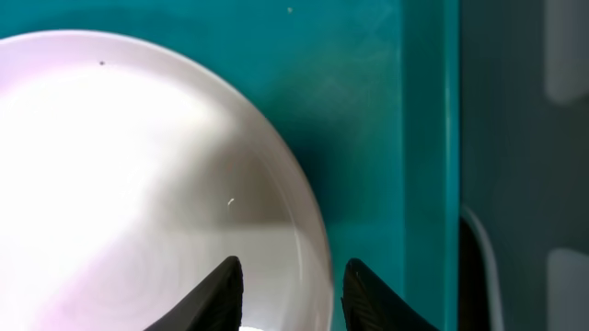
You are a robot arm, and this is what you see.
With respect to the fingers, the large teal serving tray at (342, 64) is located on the right.
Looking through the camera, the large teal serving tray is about 12.5 cm away.
